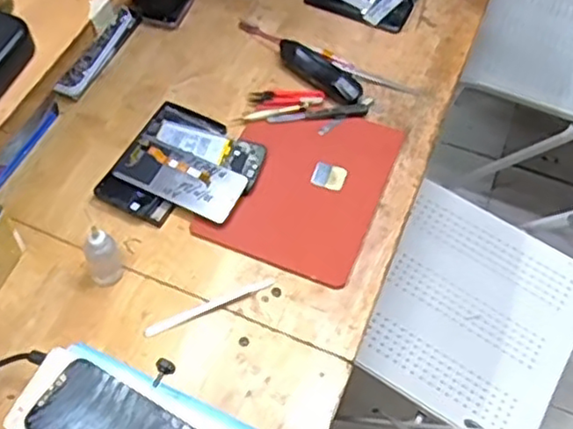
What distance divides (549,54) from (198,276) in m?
0.928

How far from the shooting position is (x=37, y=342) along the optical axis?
0.724 m

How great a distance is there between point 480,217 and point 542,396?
310mm

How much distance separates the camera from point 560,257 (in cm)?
113.4

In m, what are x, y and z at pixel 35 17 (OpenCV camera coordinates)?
(-0.164, -0.128, 0.429)

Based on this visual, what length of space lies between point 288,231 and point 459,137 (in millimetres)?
1096

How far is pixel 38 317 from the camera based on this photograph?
73.9cm

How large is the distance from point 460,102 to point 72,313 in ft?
4.299

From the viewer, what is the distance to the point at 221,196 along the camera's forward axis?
807mm

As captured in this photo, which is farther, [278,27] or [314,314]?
[278,27]

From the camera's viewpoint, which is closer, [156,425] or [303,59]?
[156,425]

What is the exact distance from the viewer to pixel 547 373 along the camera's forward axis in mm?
1037

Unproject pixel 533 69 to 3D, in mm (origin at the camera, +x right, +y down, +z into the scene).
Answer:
(482, -284, 1334)

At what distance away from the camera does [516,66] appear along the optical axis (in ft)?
4.393

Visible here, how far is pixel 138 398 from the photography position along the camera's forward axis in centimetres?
56.2

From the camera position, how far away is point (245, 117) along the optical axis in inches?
35.04

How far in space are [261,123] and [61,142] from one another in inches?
10.11

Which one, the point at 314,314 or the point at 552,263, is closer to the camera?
the point at 314,314

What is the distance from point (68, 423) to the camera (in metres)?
0.546

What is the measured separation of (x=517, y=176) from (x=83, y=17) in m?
1.426

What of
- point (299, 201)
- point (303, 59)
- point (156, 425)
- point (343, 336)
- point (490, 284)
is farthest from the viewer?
point (490, 284)

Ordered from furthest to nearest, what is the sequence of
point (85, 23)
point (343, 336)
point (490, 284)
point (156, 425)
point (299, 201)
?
point (490, 284)
point (299, 201)
point (343, 336)
point (156, 425)
point (85, 23)

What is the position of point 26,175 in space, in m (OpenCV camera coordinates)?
(-0.321, -0.049, 0.811)
